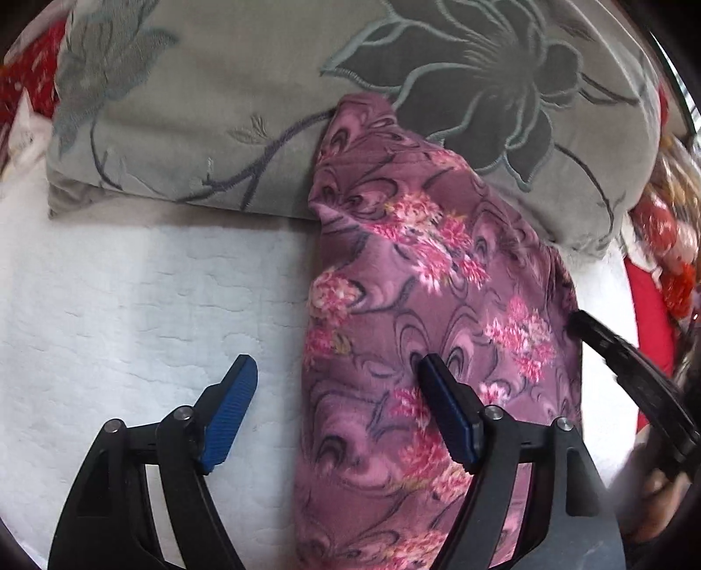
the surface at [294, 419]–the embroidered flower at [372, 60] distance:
21 cm
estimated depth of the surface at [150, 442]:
6 cm
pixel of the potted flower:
No potted flower in this image
